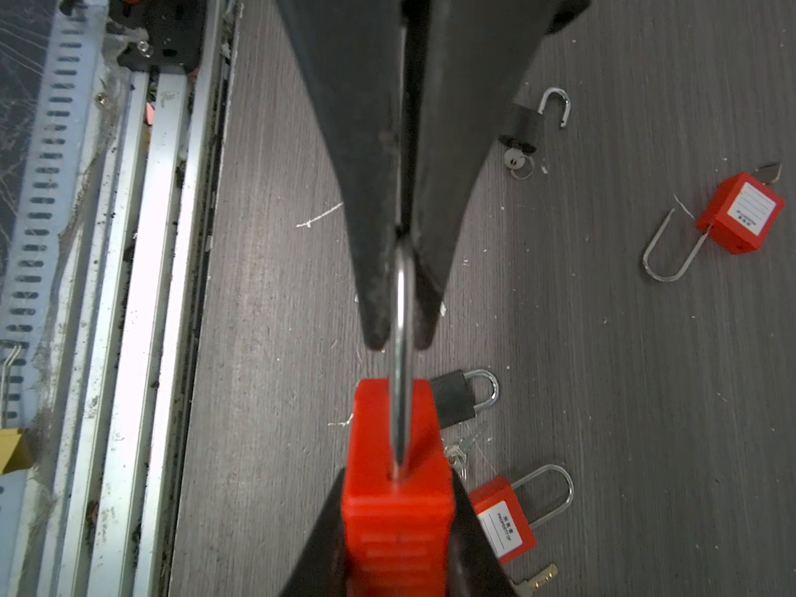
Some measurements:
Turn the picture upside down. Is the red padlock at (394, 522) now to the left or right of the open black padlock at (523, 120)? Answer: right
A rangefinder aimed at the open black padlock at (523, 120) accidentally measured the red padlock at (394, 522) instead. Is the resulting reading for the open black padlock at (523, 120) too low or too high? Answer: too low
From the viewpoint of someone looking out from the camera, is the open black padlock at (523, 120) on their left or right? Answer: right
